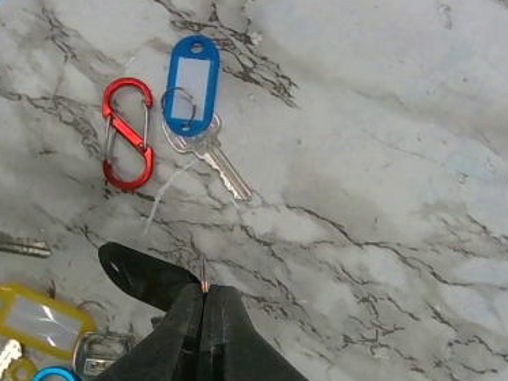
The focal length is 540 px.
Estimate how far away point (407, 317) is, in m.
0.226
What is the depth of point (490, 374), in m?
0.221
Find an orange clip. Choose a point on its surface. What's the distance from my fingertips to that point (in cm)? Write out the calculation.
Where the fingertips would meet: at (208, 294), depth: about 14.9 cm
Orange clip: at (116, 124), depth: about 23.8 cm
Forward = object depth - fingertip depth = 23.8 - 14.9 = 8.9 cm
Right of the fingertips: about -4.5 cm
Down from the fingertips: about -6.4 cm
Total distance = sqrt(forward^2 + right^2 + down^2) = sqrt(8.9^2 + (-4.5)^2 + (-6.4)^2) = 11.8 cm
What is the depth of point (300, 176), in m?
0.237
